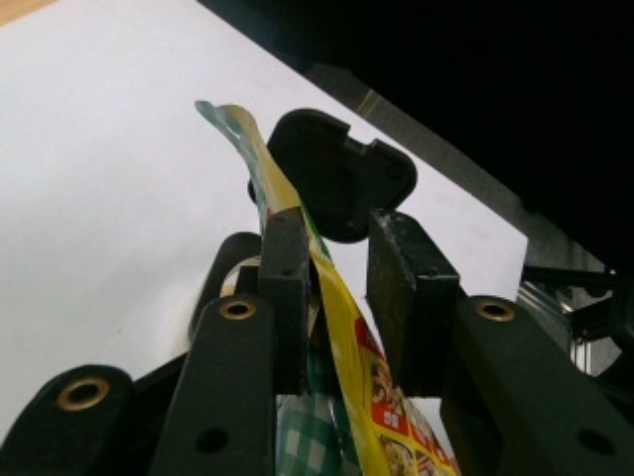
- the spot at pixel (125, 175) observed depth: 316 mm
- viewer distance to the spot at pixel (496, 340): 68 mm
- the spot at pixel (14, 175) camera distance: 281 mm
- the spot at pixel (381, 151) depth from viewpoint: 203 mm
